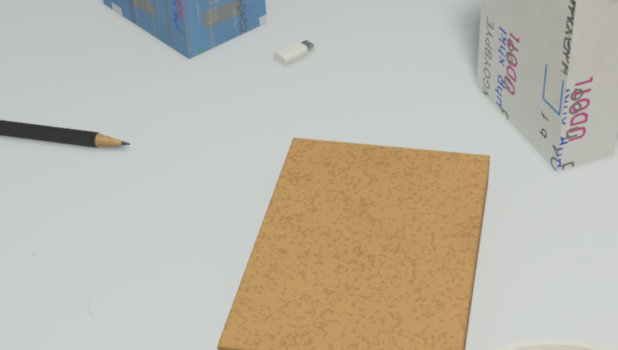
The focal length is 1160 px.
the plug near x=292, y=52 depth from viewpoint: 70.9 centimetres
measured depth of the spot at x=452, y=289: 52.1 centimetres
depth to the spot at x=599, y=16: 56.4 centimetres
